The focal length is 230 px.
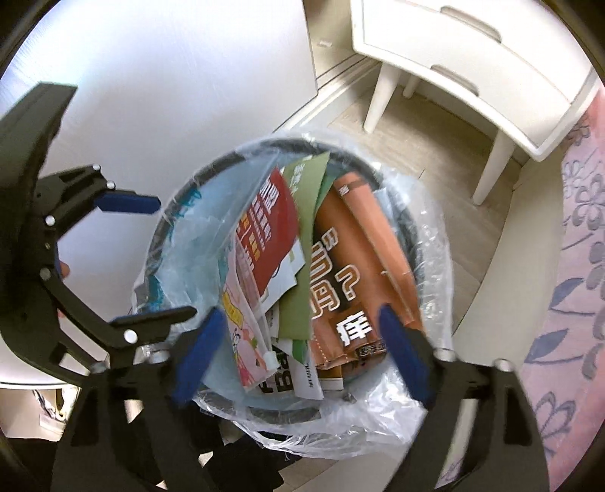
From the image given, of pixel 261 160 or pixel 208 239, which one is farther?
pixel 208 239

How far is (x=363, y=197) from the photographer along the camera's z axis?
16.8 cm

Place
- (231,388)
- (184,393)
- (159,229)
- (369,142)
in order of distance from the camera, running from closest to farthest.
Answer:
1. (184,393)
2. (231,388)
3. (159,229)
4. (369,142)

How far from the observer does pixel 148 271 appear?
0.181 m

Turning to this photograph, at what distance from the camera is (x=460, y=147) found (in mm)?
507

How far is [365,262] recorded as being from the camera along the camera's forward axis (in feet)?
0.513

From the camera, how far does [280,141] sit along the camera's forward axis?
0.620 ft

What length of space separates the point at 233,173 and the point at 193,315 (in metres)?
0.143

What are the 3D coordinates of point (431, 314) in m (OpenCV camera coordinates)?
(0.088, 0.043, 0.135)

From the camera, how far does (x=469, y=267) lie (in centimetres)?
43.2

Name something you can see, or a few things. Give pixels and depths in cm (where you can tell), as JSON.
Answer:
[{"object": "pink cartoon sheet", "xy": [242, 333]}, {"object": "pink flowered cover", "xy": [567, 265]}, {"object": "orange-brown folder", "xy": [355, 265], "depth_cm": 15.8}, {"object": "white nightstand", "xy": [472, 56]}, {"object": "clear plastic bag", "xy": [431, 273]}, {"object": "red flyer", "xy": [272, 231], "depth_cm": 17.0}]

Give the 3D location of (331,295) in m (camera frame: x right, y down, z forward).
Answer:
(0.021, 0.032, 0.162)

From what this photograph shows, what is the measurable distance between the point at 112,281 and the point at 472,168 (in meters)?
0.893

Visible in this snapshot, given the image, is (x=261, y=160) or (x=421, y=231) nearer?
(x=421, y=231)

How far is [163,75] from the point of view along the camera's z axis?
19.7cm

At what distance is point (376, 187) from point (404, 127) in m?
0.538

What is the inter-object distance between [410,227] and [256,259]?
119 mm

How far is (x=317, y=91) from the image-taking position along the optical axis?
1.547ft
